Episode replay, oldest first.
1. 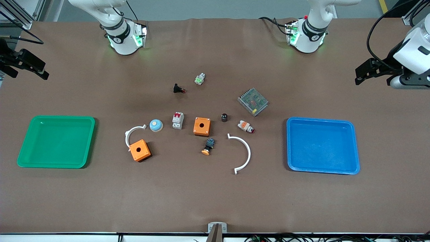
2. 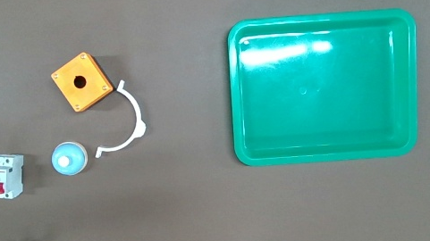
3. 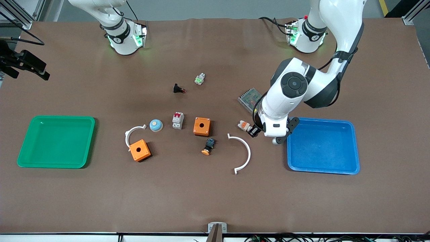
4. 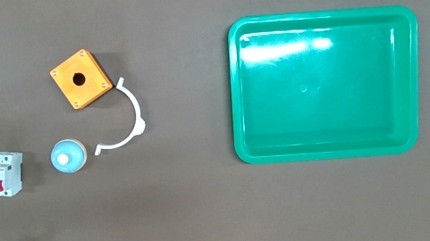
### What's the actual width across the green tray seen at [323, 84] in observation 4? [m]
0.34 m.

